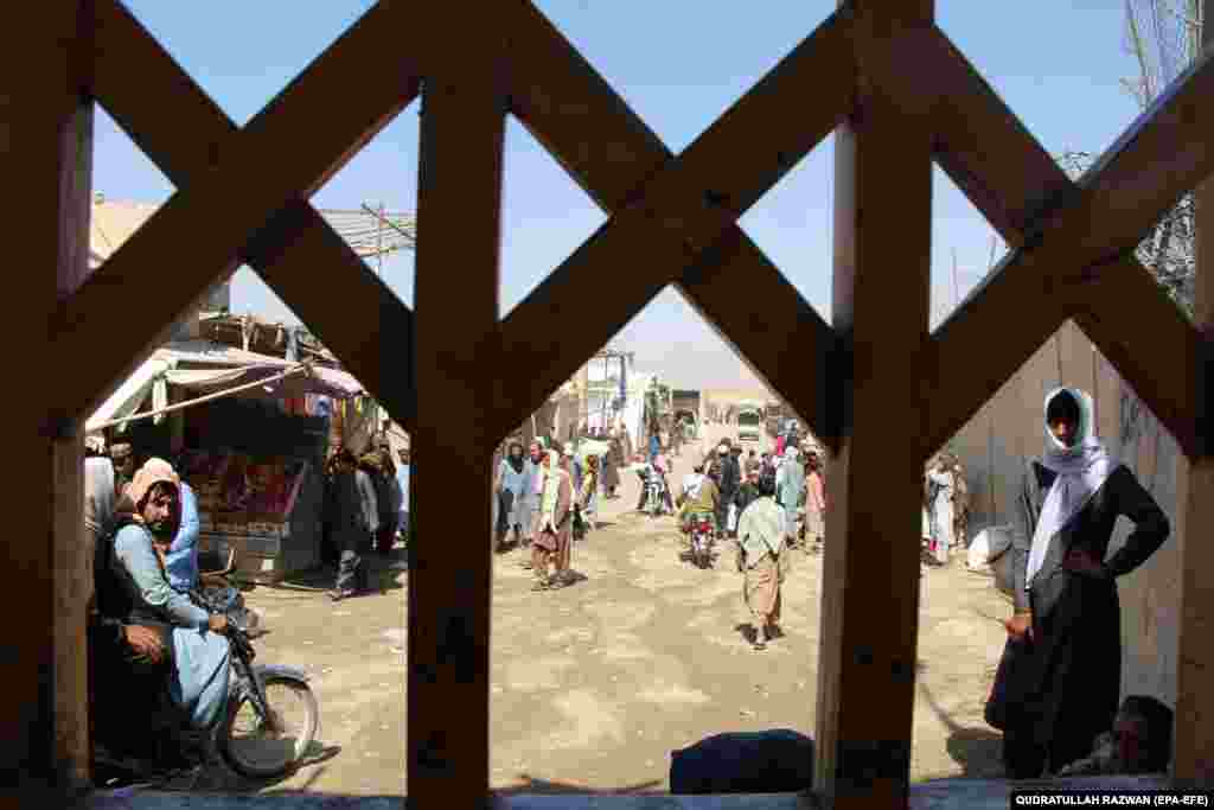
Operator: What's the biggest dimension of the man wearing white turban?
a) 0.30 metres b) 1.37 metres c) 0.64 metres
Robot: b)
